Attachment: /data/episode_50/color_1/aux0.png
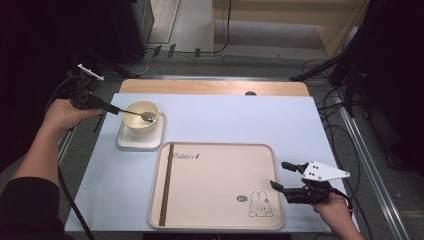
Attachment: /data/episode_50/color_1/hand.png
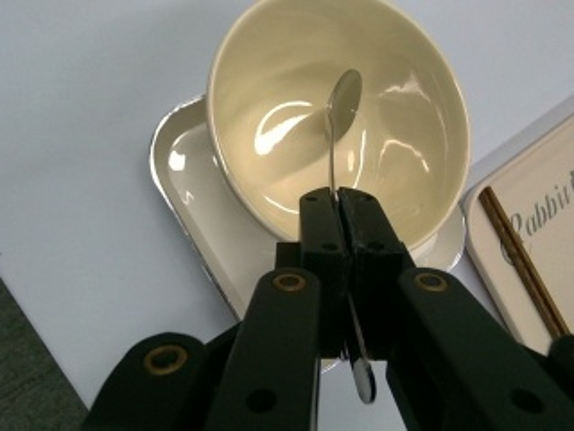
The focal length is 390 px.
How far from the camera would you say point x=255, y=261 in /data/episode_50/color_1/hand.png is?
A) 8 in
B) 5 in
A)
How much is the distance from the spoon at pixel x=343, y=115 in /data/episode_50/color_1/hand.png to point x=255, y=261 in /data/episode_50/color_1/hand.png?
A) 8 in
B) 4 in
B)
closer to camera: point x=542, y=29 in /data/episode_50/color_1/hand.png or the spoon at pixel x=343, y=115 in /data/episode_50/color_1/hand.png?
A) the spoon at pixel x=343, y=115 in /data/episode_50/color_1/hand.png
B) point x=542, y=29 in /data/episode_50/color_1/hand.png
A)
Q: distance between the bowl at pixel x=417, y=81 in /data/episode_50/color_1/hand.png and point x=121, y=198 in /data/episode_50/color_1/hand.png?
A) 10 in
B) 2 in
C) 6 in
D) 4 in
C)
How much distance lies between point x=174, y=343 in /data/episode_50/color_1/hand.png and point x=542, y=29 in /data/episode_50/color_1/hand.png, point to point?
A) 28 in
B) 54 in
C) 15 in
C)
